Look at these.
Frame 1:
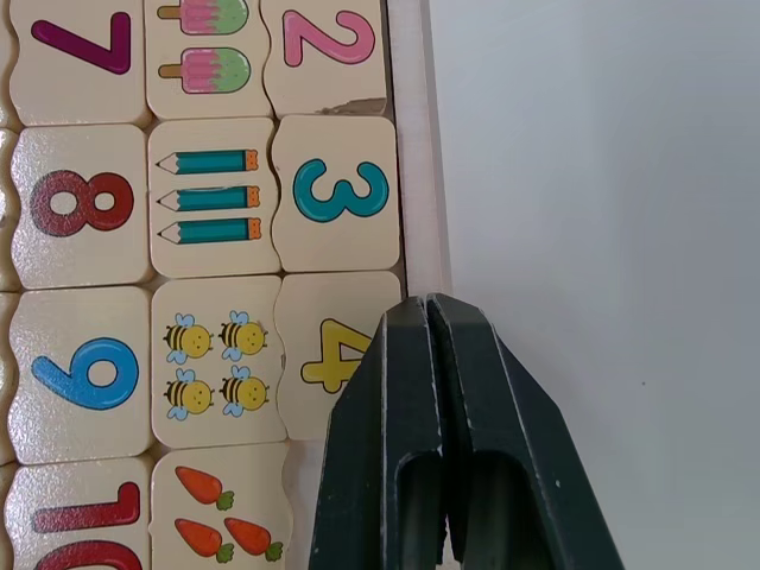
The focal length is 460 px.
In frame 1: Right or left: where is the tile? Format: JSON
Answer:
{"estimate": "left"}
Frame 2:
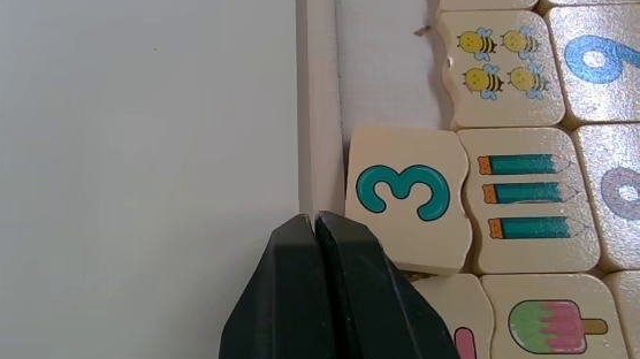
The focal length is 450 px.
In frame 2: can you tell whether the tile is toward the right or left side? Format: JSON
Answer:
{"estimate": "right"}
